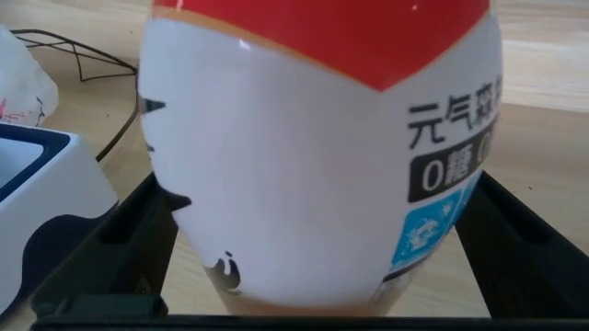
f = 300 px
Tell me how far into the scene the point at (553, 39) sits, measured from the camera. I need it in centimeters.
That's 29.7 centimeters.
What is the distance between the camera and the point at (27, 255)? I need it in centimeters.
Looks like 17.2 centimeters.
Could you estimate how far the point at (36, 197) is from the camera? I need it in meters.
0.172 meters.
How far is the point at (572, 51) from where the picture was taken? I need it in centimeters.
Around 29.9 centimeters.
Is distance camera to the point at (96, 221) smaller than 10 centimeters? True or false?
False.
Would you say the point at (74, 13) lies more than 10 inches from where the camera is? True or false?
True.
